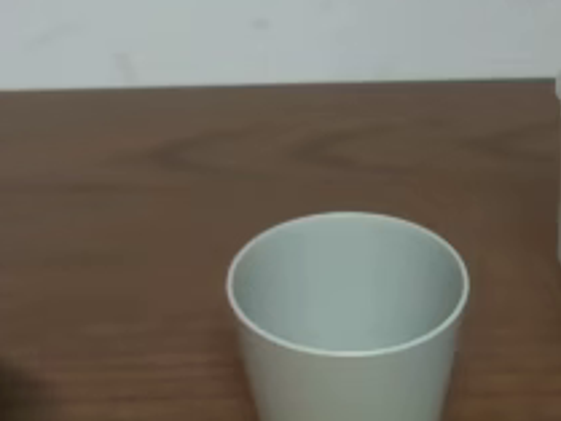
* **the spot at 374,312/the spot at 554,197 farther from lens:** The spot at 554,197
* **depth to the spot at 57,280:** 44 centimetres
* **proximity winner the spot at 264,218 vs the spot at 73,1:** The spot at 264,218
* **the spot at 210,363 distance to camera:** 38 centimetres
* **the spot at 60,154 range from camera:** 54 centimetres
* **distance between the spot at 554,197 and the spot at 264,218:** 16 centimetres
